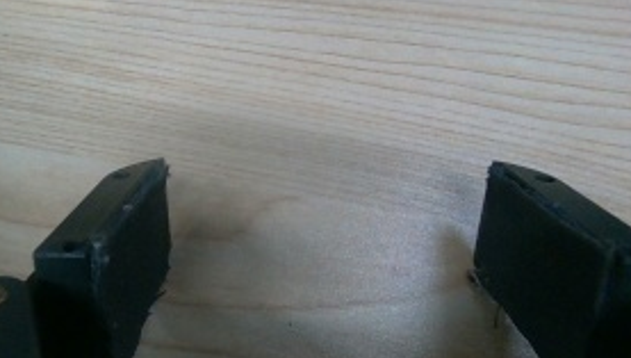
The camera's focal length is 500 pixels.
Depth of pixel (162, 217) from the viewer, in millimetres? about 86 millimetres
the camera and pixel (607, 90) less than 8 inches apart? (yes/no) yes
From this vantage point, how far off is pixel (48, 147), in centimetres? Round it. about 11 centimetres
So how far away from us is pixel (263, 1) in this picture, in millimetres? about 143 millimetres
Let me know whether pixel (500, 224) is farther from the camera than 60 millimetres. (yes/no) yes
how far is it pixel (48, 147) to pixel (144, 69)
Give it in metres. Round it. about 0.03 metres
